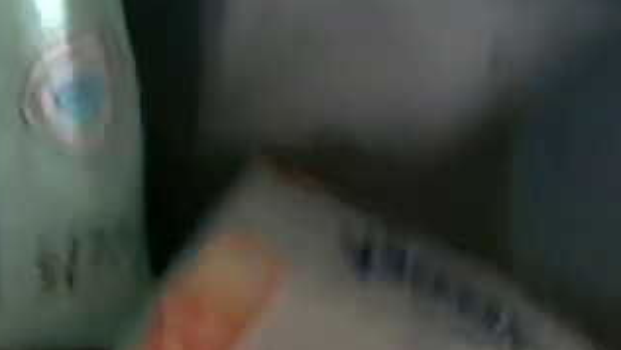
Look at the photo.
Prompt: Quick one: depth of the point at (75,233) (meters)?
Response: The depth of the point at (75,233) is 0.057m.

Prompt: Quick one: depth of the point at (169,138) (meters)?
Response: The depth of the point at (169,138) is 0.072m.

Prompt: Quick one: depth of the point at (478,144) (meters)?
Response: The depth of the point at (478,144) is 0.073m.

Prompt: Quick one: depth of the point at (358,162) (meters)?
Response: The depth of the point at (358,162) is 0.073m.

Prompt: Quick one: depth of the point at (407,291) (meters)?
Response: The depth of the point at (407,291) is 0.062m.

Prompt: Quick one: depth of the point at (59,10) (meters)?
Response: The depth of the point at (59,10) is 0.047m.

